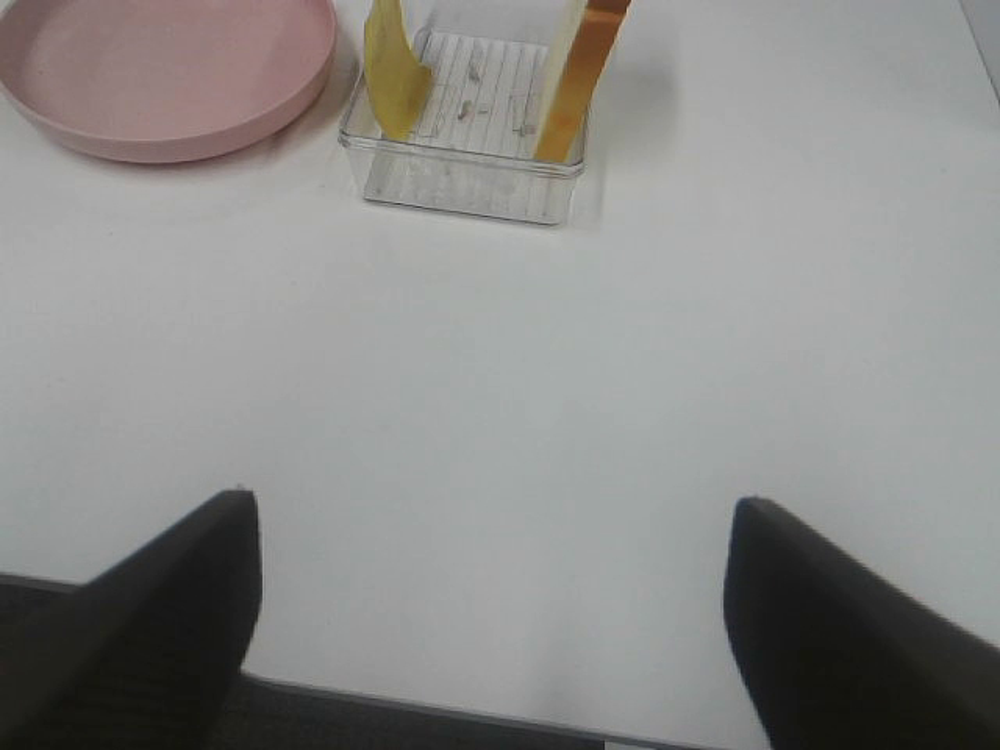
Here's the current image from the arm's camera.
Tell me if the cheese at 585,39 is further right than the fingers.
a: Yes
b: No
a
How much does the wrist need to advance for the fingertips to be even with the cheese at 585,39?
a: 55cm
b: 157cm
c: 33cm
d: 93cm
c
